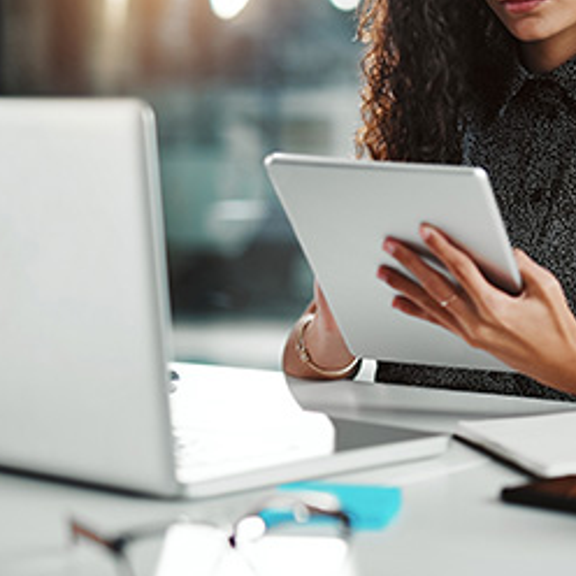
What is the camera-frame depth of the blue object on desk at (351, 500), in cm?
98.9
